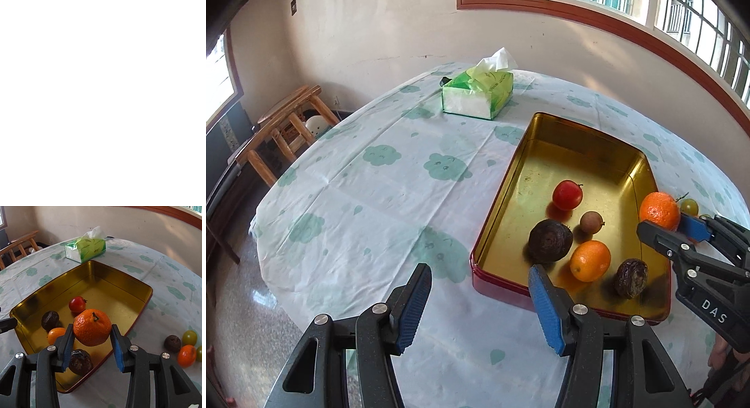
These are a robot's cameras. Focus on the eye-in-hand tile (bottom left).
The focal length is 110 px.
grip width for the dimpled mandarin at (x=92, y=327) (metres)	0.04
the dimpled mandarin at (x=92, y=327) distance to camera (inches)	4
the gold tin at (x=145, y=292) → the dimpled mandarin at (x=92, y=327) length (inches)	7
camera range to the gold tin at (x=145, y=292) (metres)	0.21
